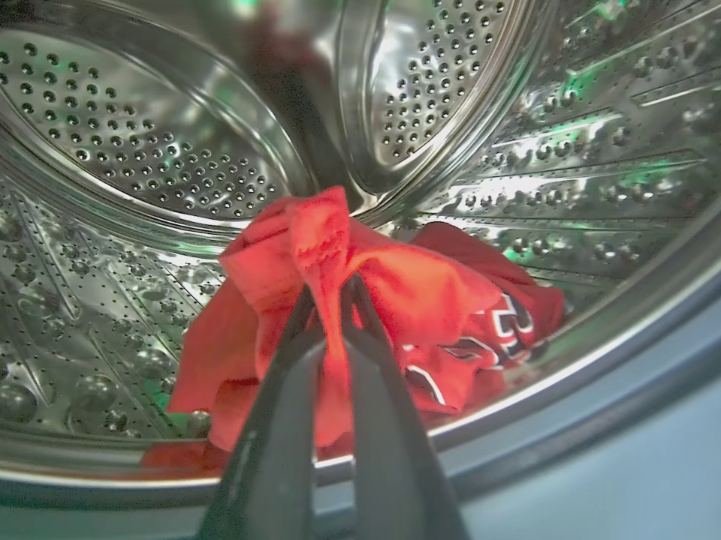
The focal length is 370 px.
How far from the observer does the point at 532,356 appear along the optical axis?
0.224 m

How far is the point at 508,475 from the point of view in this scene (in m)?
0.186

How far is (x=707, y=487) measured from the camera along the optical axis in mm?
146

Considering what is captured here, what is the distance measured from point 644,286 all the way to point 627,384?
0.189 feet

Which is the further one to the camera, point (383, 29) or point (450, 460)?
point (383, 29)

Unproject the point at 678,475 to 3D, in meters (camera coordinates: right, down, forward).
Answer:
(0.131, 0.085, 0.155)

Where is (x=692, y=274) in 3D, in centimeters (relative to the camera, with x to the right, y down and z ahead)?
(16.2, 0.2, 18.4)

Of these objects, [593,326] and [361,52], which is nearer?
[593,326]

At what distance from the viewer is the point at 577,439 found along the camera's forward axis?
0.604 feet

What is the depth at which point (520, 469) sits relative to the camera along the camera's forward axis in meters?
0.186

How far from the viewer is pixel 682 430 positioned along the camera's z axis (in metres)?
0.160

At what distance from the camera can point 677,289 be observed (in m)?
0.187

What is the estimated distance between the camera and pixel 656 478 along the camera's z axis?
158mm

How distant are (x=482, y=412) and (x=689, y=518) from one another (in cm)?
9.2

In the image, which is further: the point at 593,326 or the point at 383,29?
the point at 383,29

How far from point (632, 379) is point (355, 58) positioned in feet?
1.060
